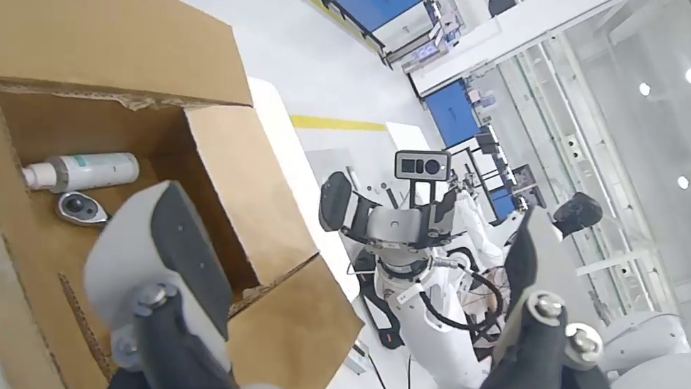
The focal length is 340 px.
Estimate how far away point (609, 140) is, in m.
5.680
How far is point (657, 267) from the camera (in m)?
5.632
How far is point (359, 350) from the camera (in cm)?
180.4
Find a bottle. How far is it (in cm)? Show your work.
Position in the image: (83, 172)
Edges: (78, 154), (83, 190)
Size in pixels = sqrt((83 - 78)^2 + (190 - 154)^2) = 36 px
Physical size ≈ 3.9 cm
Depth = focal length * physical size / size in pixels = 340 * 3.9 / 36 = 36.8 cm
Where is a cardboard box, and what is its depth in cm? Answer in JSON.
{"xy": [107, 28], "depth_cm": 30.4}
